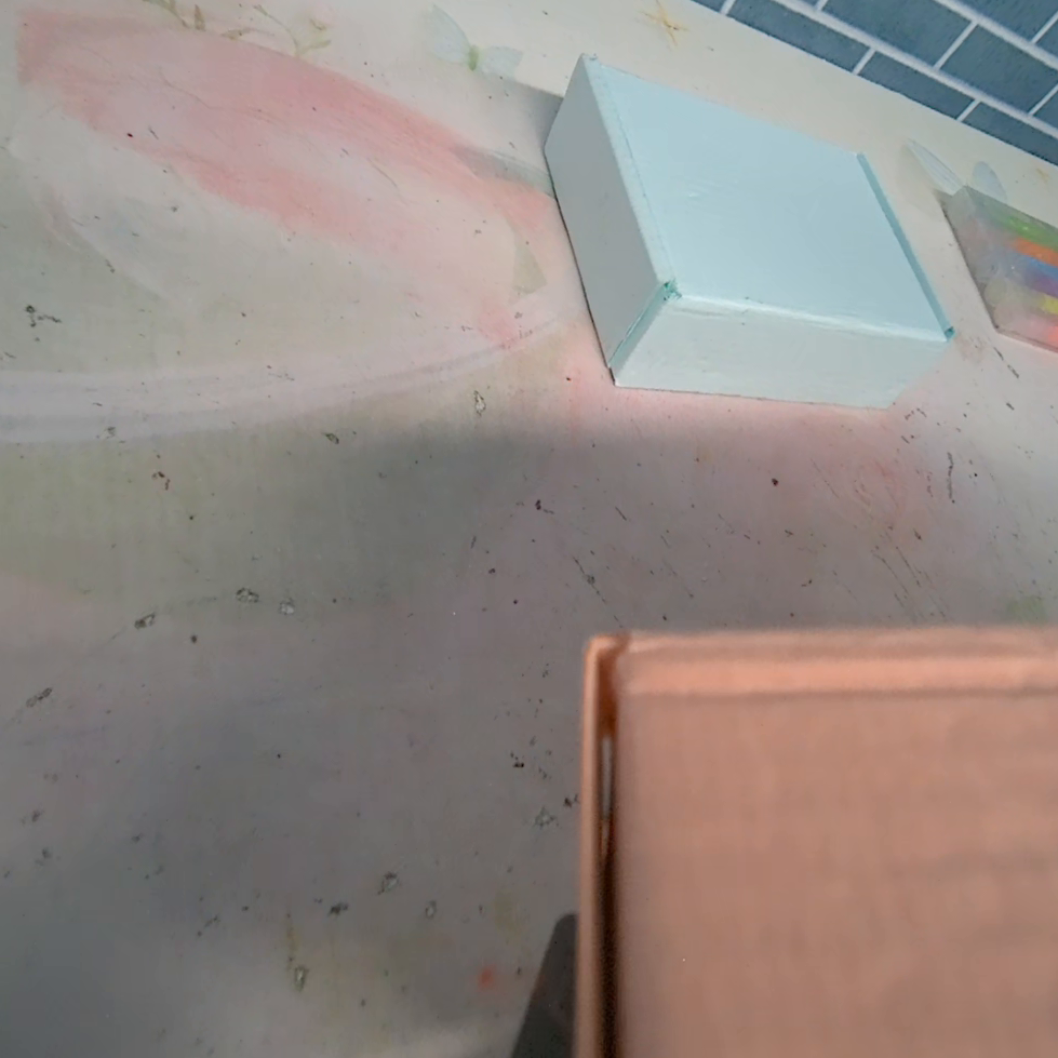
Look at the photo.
The box at (745, 259) measures 16.8 cm across.
